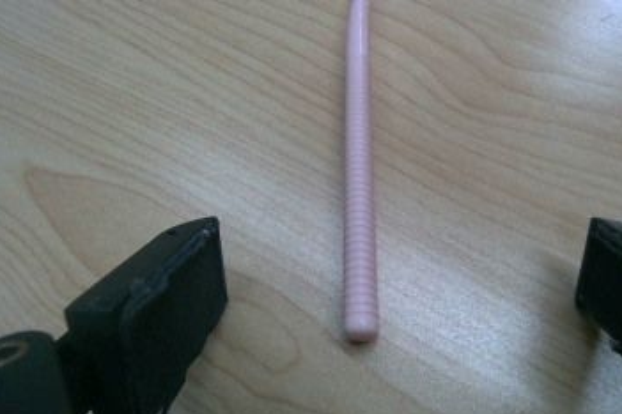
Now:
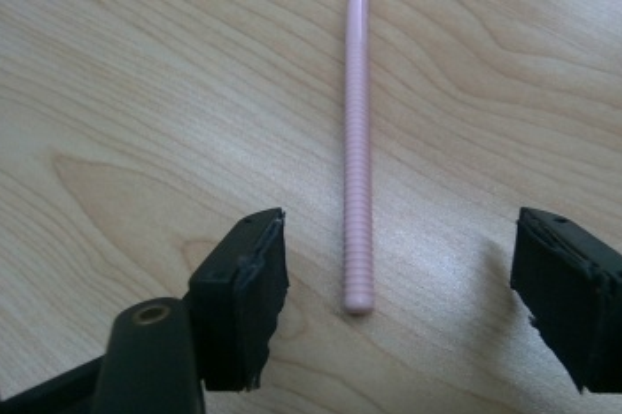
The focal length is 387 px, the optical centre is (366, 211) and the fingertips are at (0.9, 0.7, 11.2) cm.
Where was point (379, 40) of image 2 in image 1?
[380, 57]
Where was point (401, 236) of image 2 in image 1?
[409, 253]
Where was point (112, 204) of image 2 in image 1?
[86, 219]
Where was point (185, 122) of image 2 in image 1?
[173, 135]
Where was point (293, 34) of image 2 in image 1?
[292, 52]
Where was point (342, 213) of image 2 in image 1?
[342, 228]
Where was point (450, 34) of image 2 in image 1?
[453, 52]
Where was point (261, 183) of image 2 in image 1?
[252, 197]
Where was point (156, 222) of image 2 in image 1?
[134, 238]
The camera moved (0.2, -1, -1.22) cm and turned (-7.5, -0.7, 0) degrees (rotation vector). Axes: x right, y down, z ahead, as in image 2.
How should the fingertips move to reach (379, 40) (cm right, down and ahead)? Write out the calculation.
Same point in image 1: (380, 57)
Lens distortion: small
Without the rotation = (380, 57) rotated by (7.5, 0.7, 0) degrees = (386, -5)
Parallax in y = -5 − 40 = -45 px
Pixels from centre = -5 − 211 = -216 px
Depth = (focal length × move down − pixels from centre × move ahead) ÷ parallax = (387 × (-1) − (-216) × (-1.22)) ÷ (-45) = (-387 − 263.52) ÷ (-45) = -650.52 ÷ (-45) = 14.5 cm
Right of the camera = (x − centre x) × depth ÷ focal length = (379 − 366) × 14.5 ÷ 387 = 0.5 cm
Down from the camera = (y − centre y) × depth ÷ focal length = (40 − 211) × 14.5 ÷ 387 = -6.4 cm
Offset = (right, down, depth) − fingertips = (0.5, -6.4, 14.5) − (0.9, 0.7, 11.2) = (-0.4, -7.1, 3.3) cm
Between the fingers? no
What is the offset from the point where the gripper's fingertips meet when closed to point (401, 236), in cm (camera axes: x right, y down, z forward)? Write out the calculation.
Same point in image 1: (409, 253)
Lens distortion: small
Without the rotation = (409, 253) rotated by (7.5, 0.7, 0) degrees = (414, 202)
Parallax in y = 202 − 236 = -34 px
Pixels from centre = 202 − 211 = -9 px
Depth = (focal length × move down − pixels from centre × move ahead) ÷ parallax = (387 × (-1) − (-9) × (-1.22)) ÷ (-34) = (-387 − 10.98) ÷ (-34) = -397.98 ÷ (-34) = 11.7 cm
Right of the camera = (x − centre x) × depth ÷ focal length = (401 − 366) × 11.7 ÷ 387 = 1.1 cm
Down from the camera = (y − centre y) × depth ÷ focal length = (236 − 211) × 11.7 ÷ 387 = 0.8 cm
Offset = (right, down, depth) − fingertips = (1.1, 0.8, 11.7) − (0.9, 0.7, 11.2) = (0.2, 0.1, 0.5) cm
Between the fingers? yes
